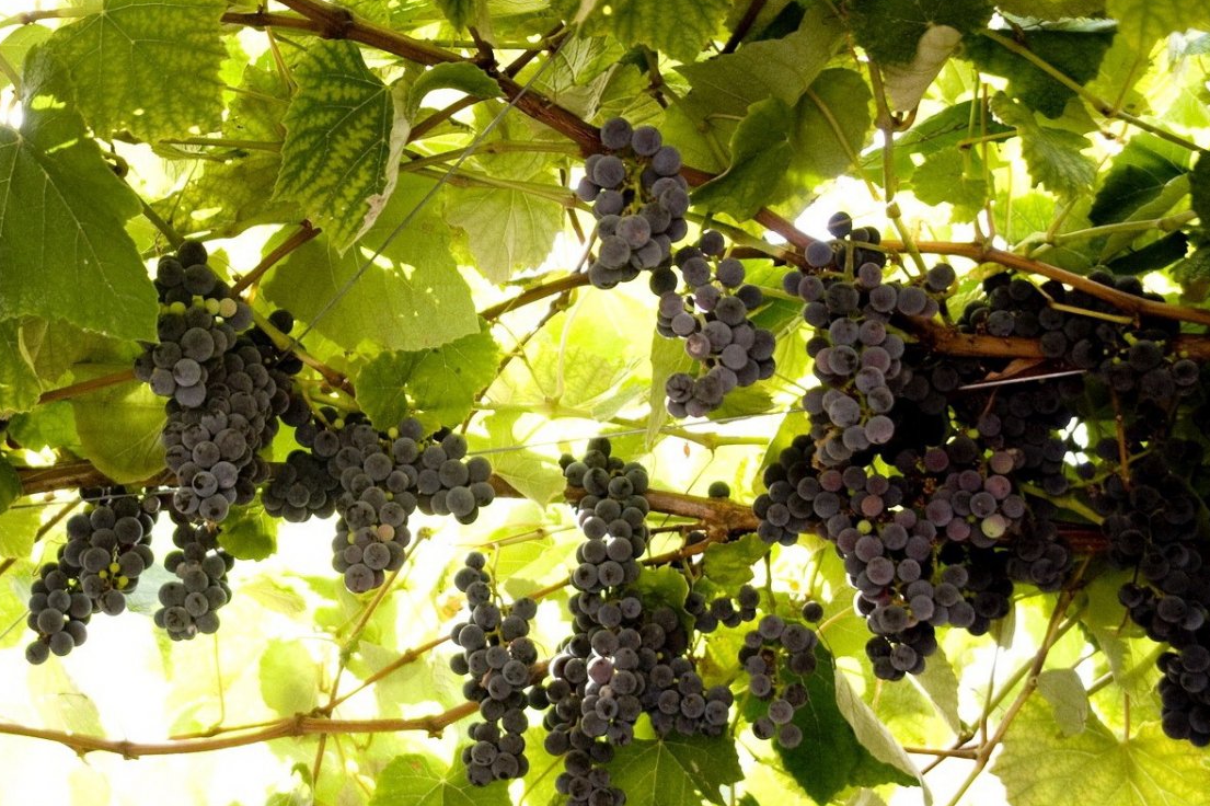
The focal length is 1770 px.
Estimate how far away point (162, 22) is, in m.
0.834
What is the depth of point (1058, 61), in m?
0.865
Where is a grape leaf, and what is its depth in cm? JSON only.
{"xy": [1127, 801], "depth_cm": 99.2}
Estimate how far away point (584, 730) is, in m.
0.973
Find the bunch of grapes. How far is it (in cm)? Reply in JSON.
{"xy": [214, 387], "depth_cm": 88.9}
